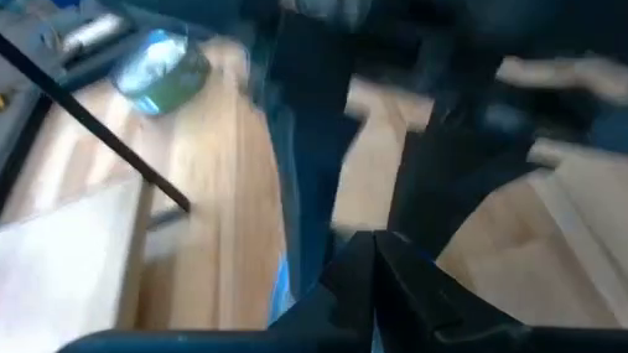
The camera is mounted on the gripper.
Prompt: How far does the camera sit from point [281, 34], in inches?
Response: around 4.0 in

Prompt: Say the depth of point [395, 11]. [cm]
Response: around 10.3 cm

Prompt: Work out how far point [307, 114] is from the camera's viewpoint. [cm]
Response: around 11.2 cm

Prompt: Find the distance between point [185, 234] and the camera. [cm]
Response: around 27.1 cm

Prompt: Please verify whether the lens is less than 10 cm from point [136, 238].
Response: no

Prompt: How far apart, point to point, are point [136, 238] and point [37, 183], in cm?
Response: around 22.5 cm

